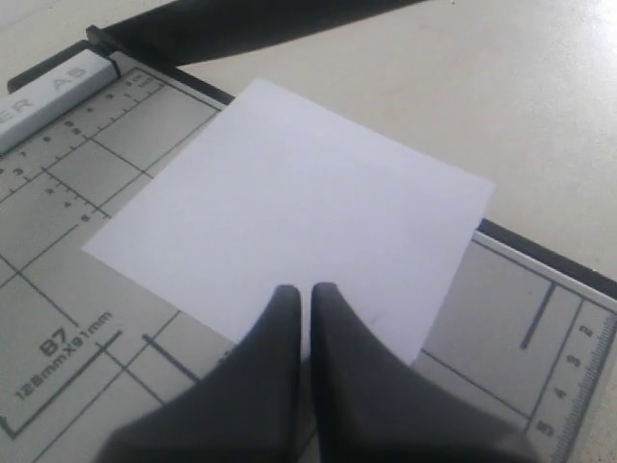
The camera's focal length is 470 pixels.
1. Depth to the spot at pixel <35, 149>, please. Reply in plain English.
Looks like 18.6 centimeters.
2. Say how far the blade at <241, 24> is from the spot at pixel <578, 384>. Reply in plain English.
15.0 centimeters or so.
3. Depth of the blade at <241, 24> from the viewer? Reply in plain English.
Depth: 16.5 centimeters.
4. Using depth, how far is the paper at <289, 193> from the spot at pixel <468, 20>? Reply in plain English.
That's roughly 19.1 centimeters.
